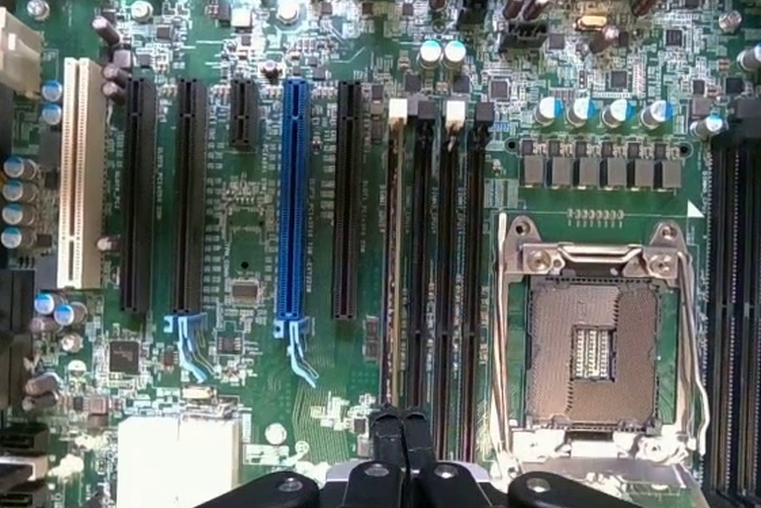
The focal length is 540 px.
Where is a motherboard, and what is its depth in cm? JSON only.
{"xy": [305, 205], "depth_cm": 20.7}
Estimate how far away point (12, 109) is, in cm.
21.2
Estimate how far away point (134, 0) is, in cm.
21.1
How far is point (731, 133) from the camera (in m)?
0.192
